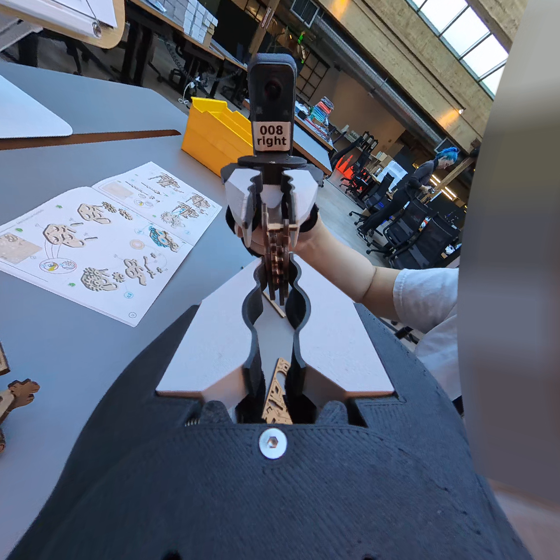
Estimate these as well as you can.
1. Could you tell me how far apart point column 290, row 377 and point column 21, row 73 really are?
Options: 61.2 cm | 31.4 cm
61.2 cm
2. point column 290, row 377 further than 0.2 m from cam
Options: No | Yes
Yes
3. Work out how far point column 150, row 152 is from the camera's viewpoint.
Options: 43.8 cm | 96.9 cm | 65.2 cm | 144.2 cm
43.8 cm
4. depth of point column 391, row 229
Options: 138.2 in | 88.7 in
138.2 in
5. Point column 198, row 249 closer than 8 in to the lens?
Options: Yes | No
No
